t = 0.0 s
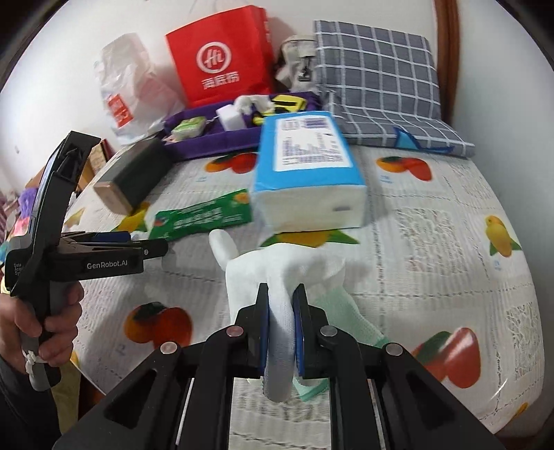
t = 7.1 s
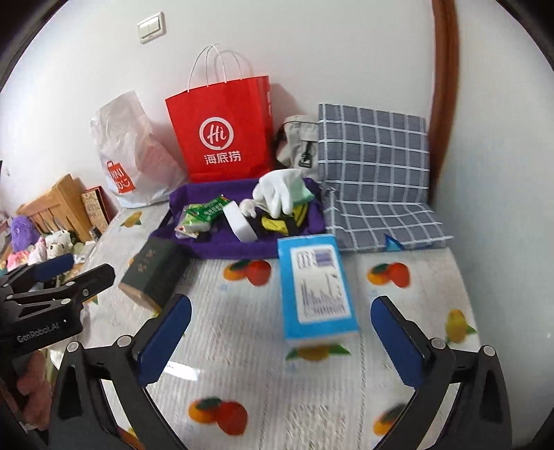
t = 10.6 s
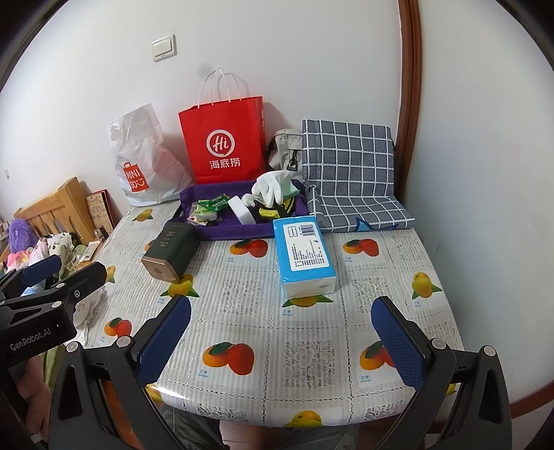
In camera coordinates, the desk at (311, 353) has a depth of 29.0cm.
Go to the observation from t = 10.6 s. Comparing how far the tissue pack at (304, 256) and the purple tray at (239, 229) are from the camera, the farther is the purple tray.
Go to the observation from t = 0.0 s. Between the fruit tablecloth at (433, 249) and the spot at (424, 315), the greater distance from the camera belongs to the fruit tablecloth at (433, 249).
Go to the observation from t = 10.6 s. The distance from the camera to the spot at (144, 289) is 38.0cm.
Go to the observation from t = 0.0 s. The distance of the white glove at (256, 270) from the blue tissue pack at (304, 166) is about 9.5cm.
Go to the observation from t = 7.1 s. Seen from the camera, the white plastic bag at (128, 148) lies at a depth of 37.9cm.
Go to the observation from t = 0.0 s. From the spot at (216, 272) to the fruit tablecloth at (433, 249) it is 20.4cm.
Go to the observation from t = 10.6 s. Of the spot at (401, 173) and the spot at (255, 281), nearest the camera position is the spot at (255, 281).
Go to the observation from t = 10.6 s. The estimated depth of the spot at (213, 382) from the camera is 25.4cm.
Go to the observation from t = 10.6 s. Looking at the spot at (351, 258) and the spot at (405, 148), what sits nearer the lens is the spot at (351, 258).
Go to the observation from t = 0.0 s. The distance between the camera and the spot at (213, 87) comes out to 41.4cm.
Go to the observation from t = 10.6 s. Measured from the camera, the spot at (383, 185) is 55.3cm away.
